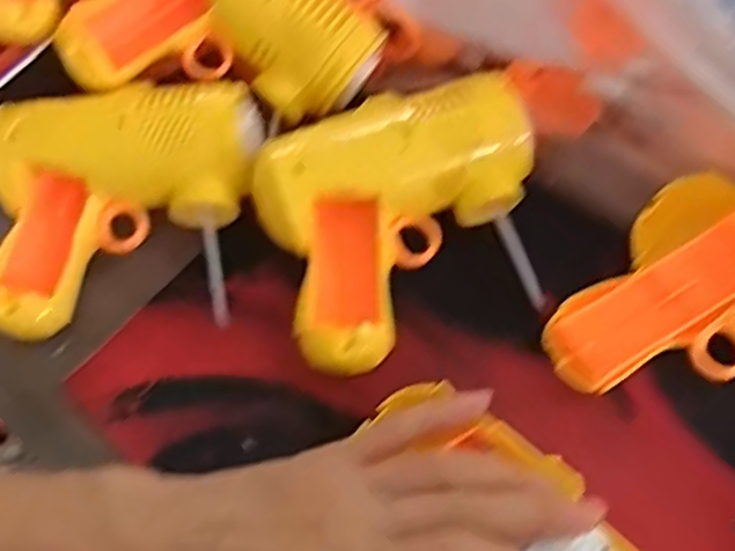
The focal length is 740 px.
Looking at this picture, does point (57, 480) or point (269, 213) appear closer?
point (57, 480)

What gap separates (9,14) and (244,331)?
0.194 m

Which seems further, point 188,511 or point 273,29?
point 273,29

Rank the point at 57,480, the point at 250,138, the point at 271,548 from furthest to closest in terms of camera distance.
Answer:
the point at 250,138 > the point at 57,480 > the point at 271,548

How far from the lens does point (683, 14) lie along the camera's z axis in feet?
1.104

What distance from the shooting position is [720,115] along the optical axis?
0.349m

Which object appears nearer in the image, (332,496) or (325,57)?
(332,496)

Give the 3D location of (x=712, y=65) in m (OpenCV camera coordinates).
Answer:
(0.162, -0.099, 0.342)

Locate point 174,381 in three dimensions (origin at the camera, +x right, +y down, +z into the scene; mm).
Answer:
(-93, 51, 363)

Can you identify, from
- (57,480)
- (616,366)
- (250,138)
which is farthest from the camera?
(250,138)

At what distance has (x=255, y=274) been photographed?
390 millimetres

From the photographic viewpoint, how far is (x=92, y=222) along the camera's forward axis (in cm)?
37.1

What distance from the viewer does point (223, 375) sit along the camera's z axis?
36.4 centimetres

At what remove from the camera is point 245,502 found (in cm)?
28.1

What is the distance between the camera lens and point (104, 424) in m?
0.360

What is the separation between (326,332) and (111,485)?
0.106 m

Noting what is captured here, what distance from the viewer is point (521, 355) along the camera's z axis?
36.1 centimetres

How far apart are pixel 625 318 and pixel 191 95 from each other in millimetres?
234

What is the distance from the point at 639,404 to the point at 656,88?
0.153 m

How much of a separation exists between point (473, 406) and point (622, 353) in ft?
0.255

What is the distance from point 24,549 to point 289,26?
0.259m

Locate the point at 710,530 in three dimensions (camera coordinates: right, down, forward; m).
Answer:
(0.150, 0.112, 0.320)

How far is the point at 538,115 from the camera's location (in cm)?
38.9
